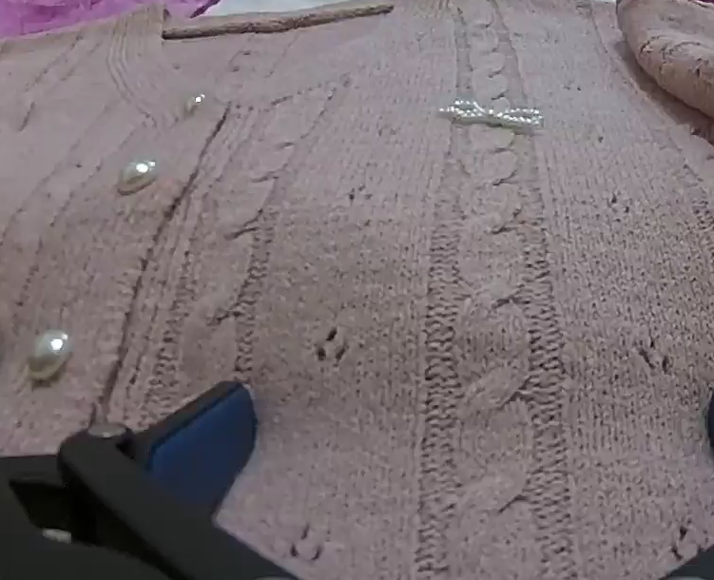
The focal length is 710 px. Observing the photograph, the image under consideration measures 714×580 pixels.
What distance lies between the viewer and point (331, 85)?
278 mm

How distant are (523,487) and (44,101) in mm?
284

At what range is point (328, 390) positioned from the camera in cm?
14.3

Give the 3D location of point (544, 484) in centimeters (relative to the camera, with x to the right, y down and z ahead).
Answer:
(3.2, 3.5, 12.1)

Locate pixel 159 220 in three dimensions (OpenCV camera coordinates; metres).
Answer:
(-0.056, -0.018, 0.192)

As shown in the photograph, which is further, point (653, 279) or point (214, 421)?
point (653, 279)

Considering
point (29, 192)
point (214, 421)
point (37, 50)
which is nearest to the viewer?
point (214, 421)

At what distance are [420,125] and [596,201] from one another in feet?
0.25

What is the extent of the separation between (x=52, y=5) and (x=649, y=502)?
55.3cm

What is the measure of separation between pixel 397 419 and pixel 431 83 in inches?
6.72

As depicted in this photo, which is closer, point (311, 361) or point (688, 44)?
point (311, 361)

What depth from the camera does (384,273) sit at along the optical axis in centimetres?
16.6

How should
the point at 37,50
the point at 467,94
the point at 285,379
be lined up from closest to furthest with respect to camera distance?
the point at 285,379 → the point at 467,94 → the point at 37,50

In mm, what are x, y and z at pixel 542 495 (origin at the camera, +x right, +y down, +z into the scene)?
(32, 37, 119)

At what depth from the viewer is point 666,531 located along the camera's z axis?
0.359 feet

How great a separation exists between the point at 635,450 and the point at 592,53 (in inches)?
8.64

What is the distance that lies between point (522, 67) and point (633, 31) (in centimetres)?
5.3

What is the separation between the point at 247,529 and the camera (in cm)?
12.2

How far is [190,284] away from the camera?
17.1 centimetres

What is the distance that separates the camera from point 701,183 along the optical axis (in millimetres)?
183

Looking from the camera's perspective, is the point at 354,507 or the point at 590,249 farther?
the point at 590,249

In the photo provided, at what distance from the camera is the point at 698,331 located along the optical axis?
0.458ft

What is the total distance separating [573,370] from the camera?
0.452 feet
